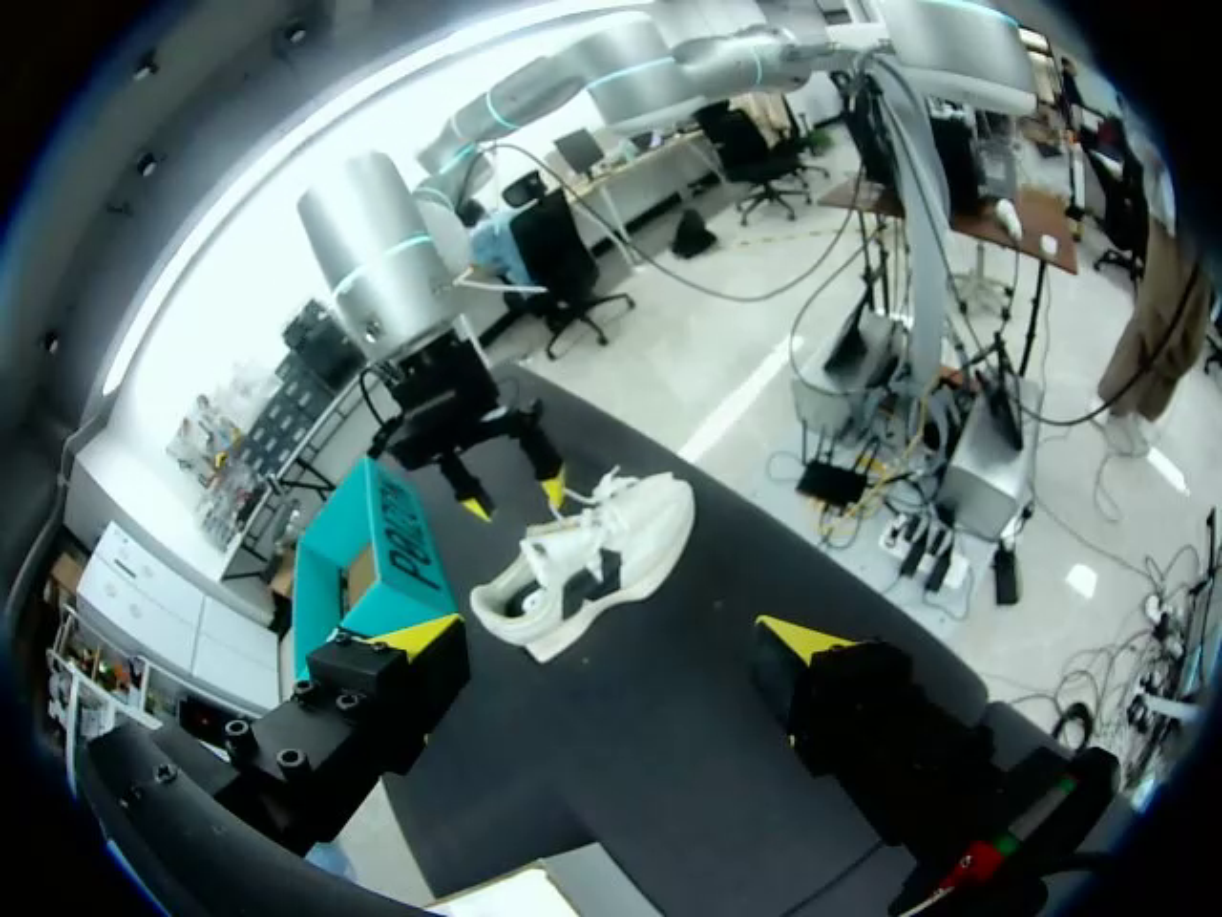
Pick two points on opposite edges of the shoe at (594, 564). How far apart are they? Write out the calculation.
Real size ≈ 12.5 cm
Edge pixels: (556, 520), (626, 601)
Size in pixels = √((626 - 556)² + (601 - 520)²) = 107 px
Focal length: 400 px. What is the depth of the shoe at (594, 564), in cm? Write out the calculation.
Depth = focal length · real size / size in pixels = 400 · 12.5 / 107 = 46.7 cm
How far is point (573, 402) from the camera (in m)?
0.759
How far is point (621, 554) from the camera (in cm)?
42.6
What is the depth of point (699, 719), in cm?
34.0
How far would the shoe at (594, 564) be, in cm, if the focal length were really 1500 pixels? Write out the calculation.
Depth = focal length · real size / size in pixels = 1500 · 12.5 / 107 = 175.2 cm
